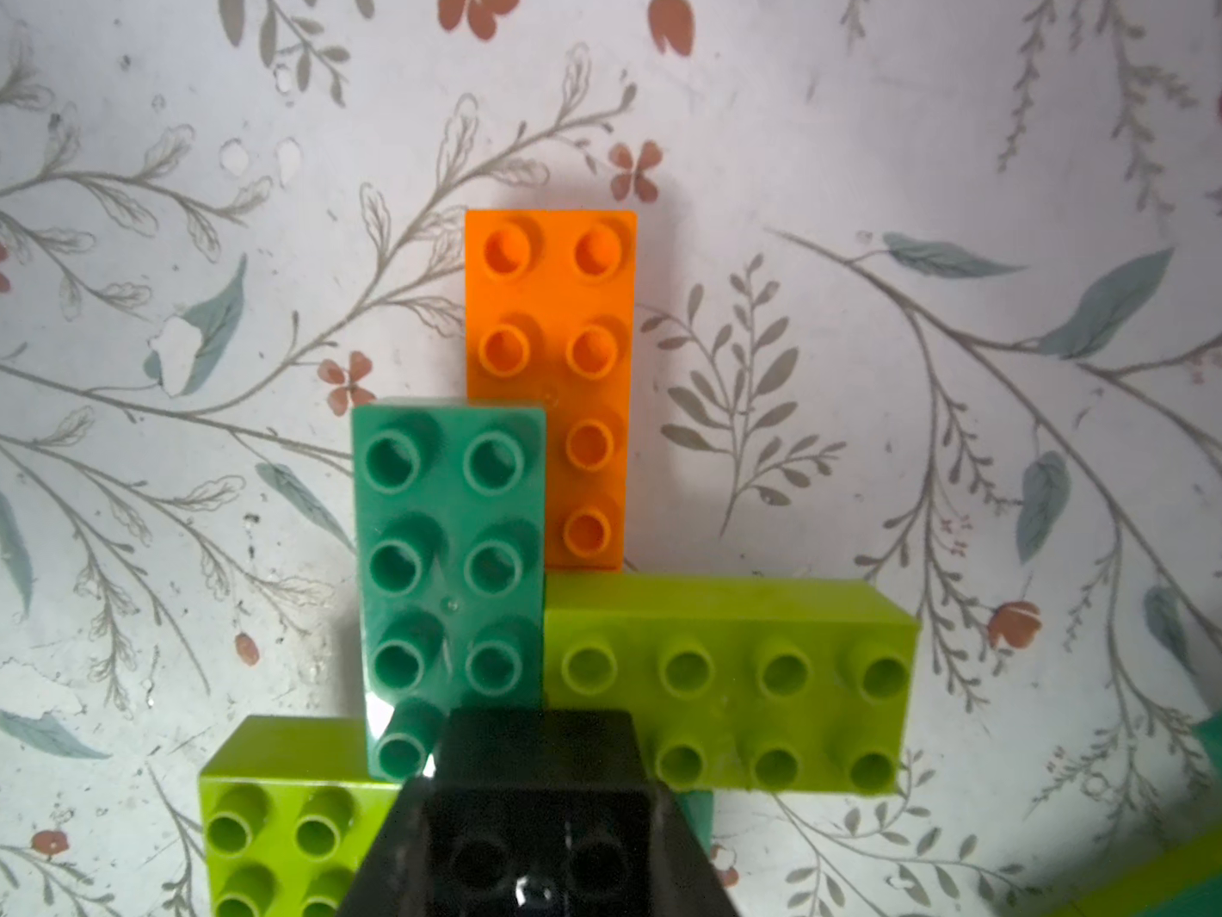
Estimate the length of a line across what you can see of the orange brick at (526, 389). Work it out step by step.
Real size ≈ 3.0 cm
Edge pixels: (467, 388), (630, 391)
Size in the image = √((630 − 467)² + (391 − 388)²) = 163 px
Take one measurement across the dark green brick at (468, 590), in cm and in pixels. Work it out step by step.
Real size ≈ 3.0 cm
Edge pixels: (360, 590), (544, 590)
Size in the image = 544 − 360 = 184 px
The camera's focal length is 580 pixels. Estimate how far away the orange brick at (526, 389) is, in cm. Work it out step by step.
Depth = focal length × real size / size in the image = 580 × 3.0 / 163 = 10.7 cm
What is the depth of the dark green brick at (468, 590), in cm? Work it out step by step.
Depth = focal length × real size / size in the image = 580 × 3.0 / 184 = 9.5 cm
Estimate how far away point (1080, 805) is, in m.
0.142
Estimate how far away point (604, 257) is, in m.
0.103
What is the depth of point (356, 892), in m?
0.070
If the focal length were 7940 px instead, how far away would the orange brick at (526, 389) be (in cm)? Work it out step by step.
Depth = focal length × real size / size in the image = 7940 × 3.0 / 163 = 146.1 cm
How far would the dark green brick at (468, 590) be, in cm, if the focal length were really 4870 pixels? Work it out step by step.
Depth = focal length × real size / size in the image = 4870 × 3.0 / 184 = 79.4 cm
